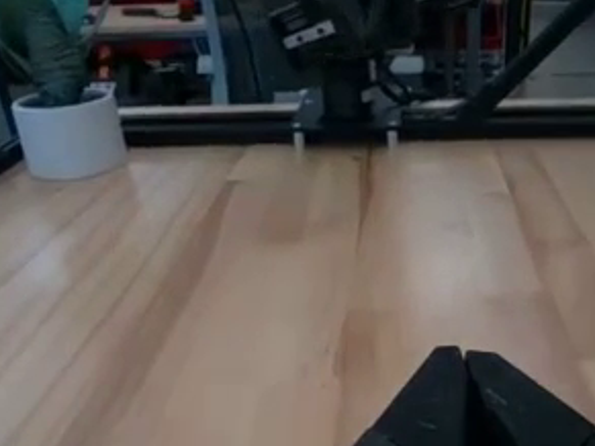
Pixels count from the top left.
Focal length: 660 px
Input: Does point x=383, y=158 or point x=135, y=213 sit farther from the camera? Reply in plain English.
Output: Point x=383, y=158 is farther.
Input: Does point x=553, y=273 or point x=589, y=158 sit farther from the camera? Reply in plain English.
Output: Point x=589, y=158 is farther.
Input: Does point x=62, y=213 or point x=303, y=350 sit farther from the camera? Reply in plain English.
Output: Point x=62, y=213 is farther.
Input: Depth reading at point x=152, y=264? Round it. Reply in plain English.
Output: Roughly 53 centimetres from the viewpoint.
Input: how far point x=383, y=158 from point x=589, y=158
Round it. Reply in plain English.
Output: My estimate is 23 centimetres.
